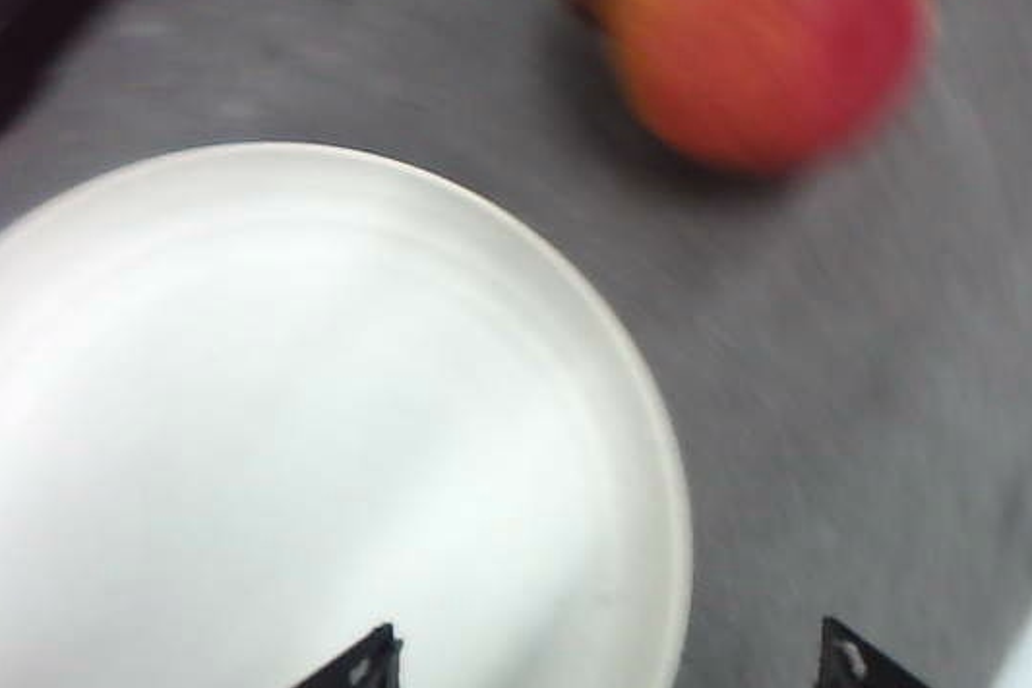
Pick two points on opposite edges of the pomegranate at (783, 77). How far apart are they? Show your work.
Real size: about 7.3 cm
Endpoints: (616, 77), (912, 77)
Apparent size = 912 - 616 = 296 px
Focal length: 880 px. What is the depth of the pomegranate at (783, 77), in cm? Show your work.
Distance = focal length * real size / apparent size = 880 * 7.3 / 296 = 21.7 cm
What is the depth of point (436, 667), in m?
0.224
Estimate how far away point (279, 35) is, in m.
0.268
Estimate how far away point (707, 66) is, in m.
0.206
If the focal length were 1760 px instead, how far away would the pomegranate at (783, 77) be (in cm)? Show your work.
Distance = focal length * real size / apparent size = 1760 * 7.3 / 296 = 43.4 cm
